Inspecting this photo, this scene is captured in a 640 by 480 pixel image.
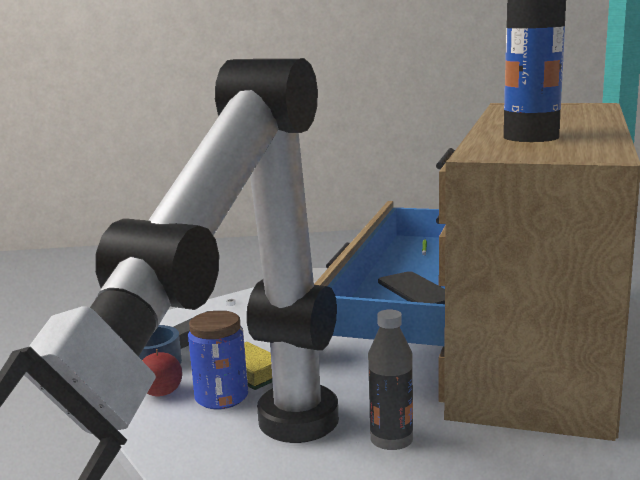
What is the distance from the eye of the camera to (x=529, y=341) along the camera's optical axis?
980 mm

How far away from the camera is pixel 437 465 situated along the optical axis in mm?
951

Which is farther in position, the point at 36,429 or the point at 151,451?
the point at 36,429

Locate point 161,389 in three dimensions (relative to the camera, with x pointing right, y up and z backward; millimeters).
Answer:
(-233, -219, -1124)

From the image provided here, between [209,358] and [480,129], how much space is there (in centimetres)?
52.6

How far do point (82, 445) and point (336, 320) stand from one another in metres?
1.494

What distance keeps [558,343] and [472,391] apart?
13.4 cm

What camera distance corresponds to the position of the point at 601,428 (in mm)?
985

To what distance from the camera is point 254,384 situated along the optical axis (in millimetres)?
1152

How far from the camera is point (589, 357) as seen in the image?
3.156 feet

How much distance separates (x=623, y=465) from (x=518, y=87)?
50.1cm

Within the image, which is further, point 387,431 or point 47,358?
point 387,431

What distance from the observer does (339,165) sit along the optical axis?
13.668 ft

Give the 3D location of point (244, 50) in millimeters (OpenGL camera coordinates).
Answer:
(-390, 979, -3954)

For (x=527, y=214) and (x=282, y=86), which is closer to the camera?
(x=282, y=86)

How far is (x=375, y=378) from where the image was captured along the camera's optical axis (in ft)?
3.171

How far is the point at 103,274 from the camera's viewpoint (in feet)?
2.492
